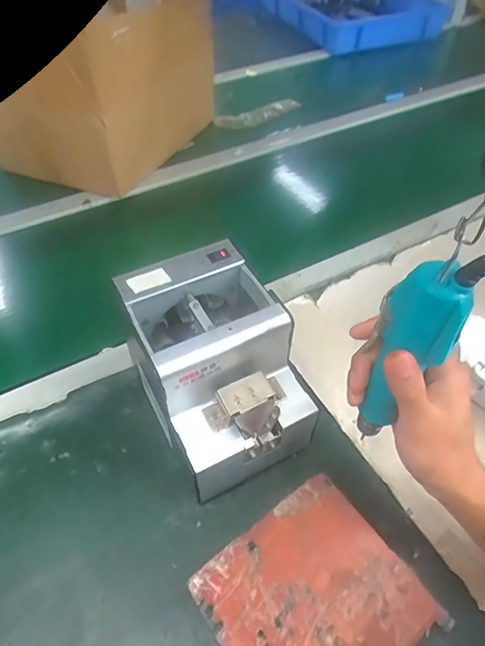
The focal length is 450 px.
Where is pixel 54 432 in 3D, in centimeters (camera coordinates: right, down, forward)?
(-19.7, 11.4, 46.6)

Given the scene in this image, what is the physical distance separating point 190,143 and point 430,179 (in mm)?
498

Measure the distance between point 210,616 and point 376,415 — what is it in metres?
0.197

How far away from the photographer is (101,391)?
0.497 m

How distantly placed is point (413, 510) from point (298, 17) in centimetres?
146.4

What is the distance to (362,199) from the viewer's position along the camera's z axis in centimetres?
117.6

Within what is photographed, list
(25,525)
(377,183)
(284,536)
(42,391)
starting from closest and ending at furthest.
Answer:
(284,536) < (25,525) < (42,391) < (377,183)

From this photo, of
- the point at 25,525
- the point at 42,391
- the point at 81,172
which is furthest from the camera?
the point at 81,172

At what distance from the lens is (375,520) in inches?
16.78

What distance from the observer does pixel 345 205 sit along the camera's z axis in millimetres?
1264

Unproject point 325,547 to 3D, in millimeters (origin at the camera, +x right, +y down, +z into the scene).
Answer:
(66, 180, 368)

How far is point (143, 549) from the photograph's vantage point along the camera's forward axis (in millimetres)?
401

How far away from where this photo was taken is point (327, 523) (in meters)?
0.380

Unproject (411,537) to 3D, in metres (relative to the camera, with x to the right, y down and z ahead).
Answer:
(0.151, 0.192, 0.412)

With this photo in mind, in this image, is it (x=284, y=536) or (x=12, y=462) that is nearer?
(x=284, y=536)

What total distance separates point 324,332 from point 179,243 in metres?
0.524

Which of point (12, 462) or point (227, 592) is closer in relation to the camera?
point (227, 592)

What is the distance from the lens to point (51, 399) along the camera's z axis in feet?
1.619

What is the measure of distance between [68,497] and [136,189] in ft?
1.742

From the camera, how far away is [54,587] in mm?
381

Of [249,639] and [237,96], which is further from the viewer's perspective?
[237,96]

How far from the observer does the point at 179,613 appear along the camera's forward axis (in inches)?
14.67

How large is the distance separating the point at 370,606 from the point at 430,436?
13.9cm
